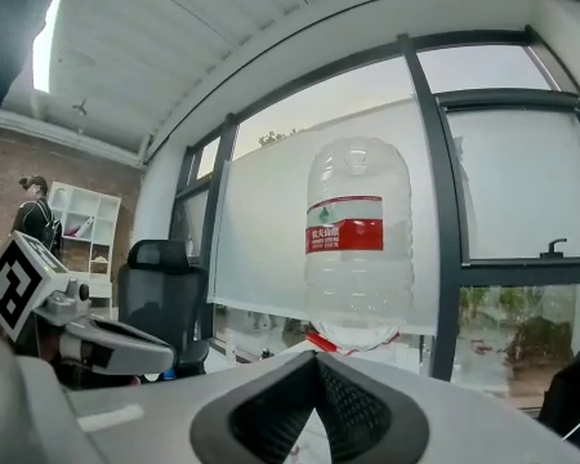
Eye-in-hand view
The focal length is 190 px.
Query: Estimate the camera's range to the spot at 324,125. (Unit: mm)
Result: 1199 millimetres
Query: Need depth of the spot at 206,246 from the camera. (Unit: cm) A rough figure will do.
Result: 160 centimetres
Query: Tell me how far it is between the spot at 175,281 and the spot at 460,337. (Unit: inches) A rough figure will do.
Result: 54 inches
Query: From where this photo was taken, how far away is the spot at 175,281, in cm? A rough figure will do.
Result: 96 centimetres
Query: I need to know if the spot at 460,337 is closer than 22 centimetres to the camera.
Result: No
